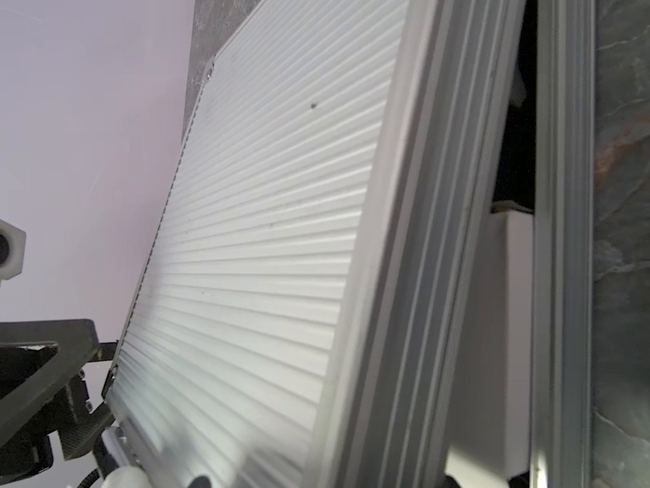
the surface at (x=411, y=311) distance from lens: 7.4 centimetres
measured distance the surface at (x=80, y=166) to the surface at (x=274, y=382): 54.3 centimetres
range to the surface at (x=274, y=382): 9.3 centimetres
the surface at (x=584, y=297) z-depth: 12.9 centimetres
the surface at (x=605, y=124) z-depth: 13.5 centimetres
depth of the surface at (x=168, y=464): 12.6 centimetres
